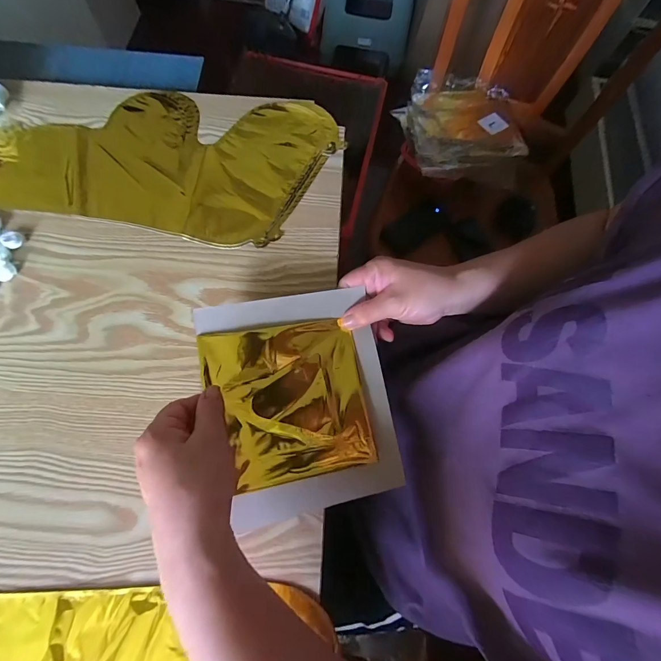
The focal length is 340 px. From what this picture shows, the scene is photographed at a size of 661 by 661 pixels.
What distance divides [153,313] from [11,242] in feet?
0.580

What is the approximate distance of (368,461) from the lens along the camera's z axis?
307 mm

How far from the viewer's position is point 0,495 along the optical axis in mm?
295

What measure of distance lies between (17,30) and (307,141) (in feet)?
5.004

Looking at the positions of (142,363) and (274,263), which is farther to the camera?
(274,263)

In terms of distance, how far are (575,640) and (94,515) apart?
343 millimetres

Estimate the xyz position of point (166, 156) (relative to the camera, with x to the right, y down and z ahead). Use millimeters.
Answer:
(-200, -213, 410)

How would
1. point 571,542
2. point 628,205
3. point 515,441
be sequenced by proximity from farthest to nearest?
point 628,205
point 515,441
point 571,542

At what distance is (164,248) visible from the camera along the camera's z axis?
1.226 ft

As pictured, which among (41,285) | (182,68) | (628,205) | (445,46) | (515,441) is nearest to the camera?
(515,441)

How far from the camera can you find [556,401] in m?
0.211

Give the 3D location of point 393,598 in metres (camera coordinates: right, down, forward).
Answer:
(0.071, 0.302, 0.394)

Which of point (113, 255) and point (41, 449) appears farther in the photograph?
point (113, 255)

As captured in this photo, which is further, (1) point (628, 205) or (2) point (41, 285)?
(2) point (41, 285)

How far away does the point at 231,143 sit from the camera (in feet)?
1.382

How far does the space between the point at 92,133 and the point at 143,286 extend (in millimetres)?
227

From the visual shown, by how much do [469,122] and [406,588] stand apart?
89.5 cm

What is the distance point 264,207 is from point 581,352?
33.3cm

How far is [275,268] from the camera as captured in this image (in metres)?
0.374

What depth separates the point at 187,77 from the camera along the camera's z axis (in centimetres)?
51.3

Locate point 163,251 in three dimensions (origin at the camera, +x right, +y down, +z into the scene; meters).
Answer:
(-0.185, -0.088, 0.373)

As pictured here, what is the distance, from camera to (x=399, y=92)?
173.9 cm

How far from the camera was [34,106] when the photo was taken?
1.398 feet
